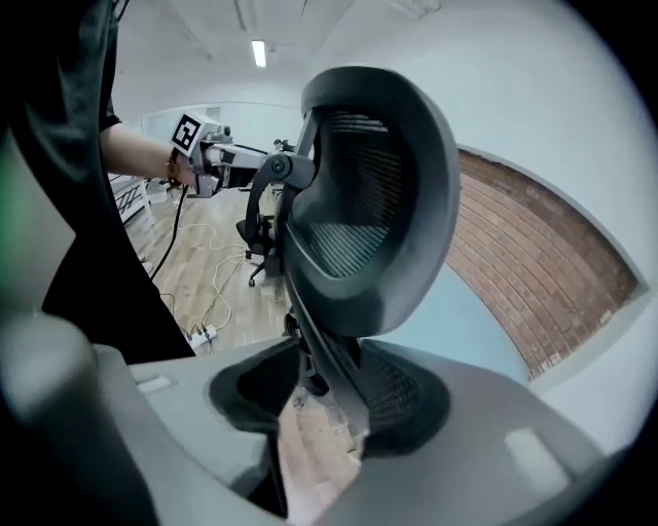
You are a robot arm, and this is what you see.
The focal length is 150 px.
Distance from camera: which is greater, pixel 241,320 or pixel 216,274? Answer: I think pixel 216,274.
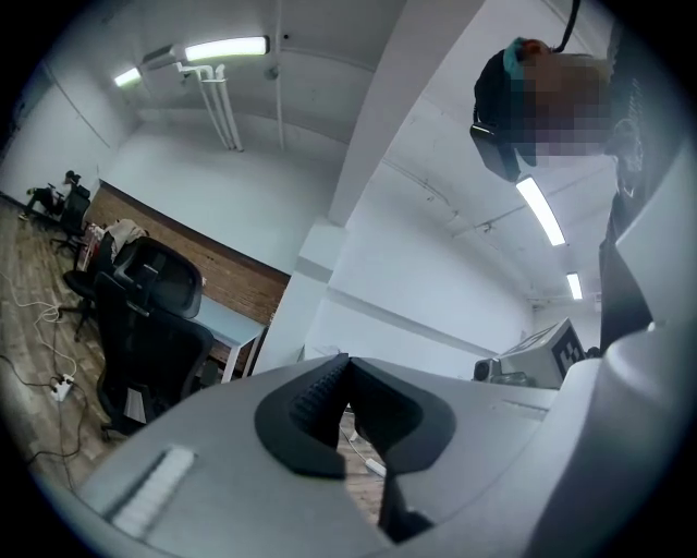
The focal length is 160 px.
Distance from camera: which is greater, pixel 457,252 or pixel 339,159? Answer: I think pixel 457,252.
